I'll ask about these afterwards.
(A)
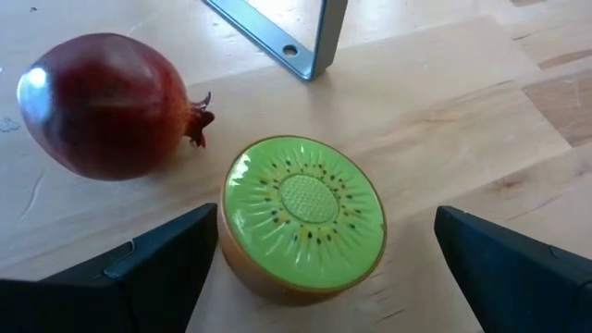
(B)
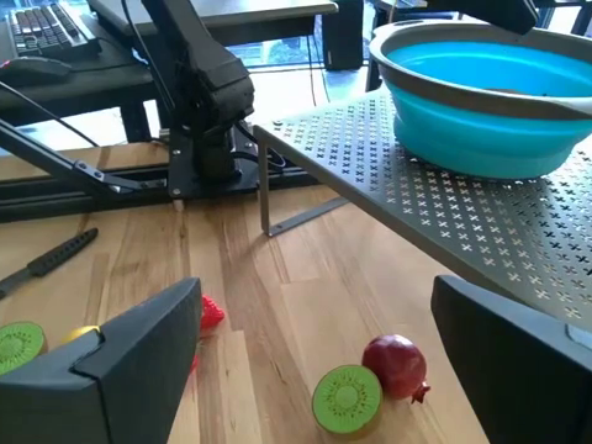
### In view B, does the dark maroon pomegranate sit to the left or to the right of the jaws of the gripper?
right

